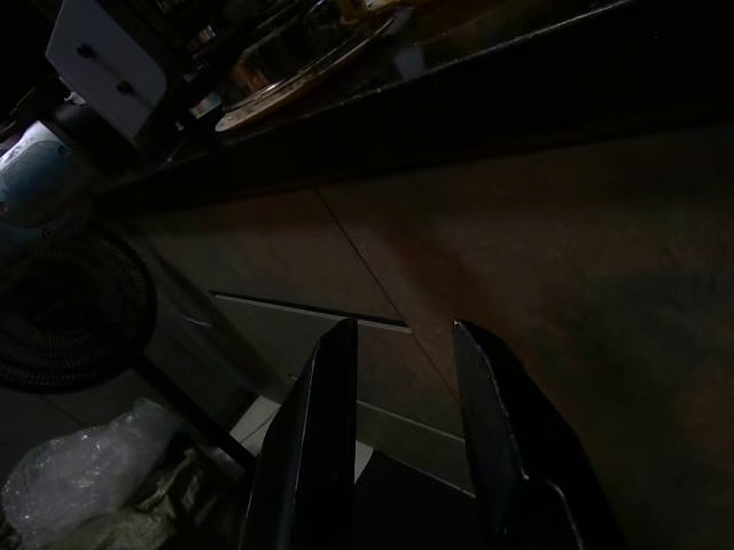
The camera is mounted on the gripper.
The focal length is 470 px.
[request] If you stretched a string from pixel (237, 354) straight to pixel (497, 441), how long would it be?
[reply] 1.07 metres
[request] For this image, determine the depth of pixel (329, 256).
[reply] 0.46 metres
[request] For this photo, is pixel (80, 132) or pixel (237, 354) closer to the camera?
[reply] pixel (80, 132)
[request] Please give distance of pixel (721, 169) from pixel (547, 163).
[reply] 0.07 metres
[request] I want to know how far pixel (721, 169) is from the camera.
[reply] 0.20 metres
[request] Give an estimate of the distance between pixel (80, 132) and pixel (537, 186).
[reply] 0.26 metres
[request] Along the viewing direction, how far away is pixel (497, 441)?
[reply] 0.07 metres
